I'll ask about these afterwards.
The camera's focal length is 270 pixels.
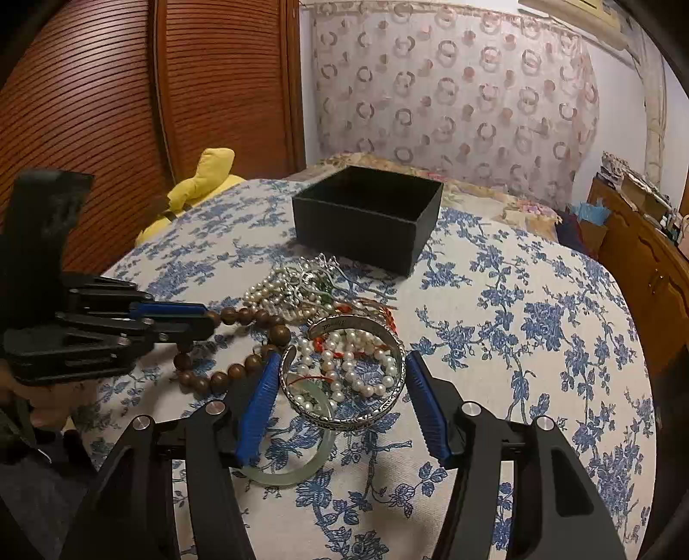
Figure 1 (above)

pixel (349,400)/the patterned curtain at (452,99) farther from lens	The patterned curtain at (452,99)
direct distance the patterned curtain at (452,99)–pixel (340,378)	2.101 m
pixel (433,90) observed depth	1.465 m
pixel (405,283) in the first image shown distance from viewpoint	0.236 m
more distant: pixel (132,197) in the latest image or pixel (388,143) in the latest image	Pixel (388,143) in the latest image
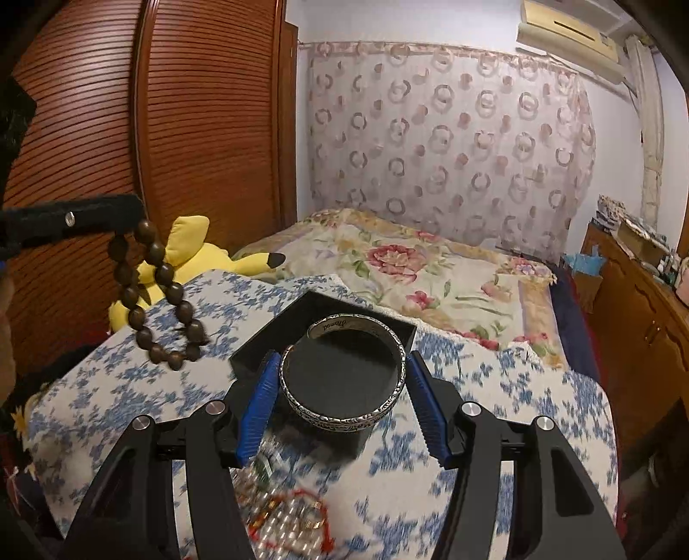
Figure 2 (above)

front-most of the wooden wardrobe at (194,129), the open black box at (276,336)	The open black box
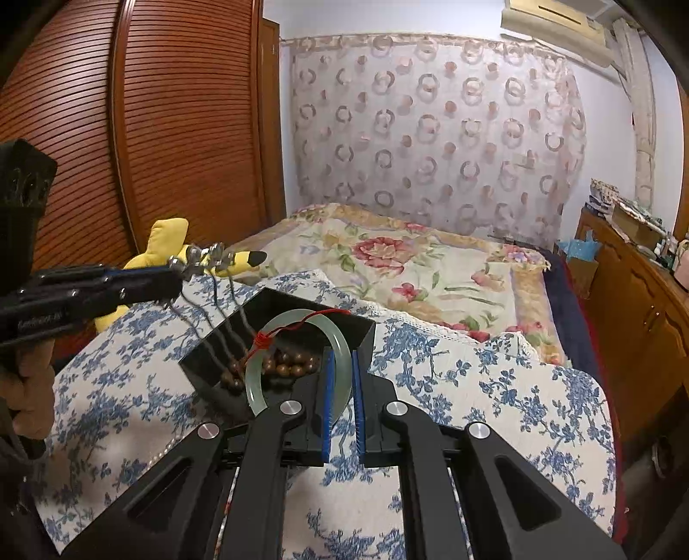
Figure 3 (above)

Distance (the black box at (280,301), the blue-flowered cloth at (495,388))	0.241 m
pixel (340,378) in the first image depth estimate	0.167 m
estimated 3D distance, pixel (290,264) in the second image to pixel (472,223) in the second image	1.507 m
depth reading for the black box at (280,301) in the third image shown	0.272 m
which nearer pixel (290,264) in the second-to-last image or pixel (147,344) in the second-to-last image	Pixel (147,344) in the second-to-last image
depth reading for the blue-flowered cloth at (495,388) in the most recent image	0.223 m
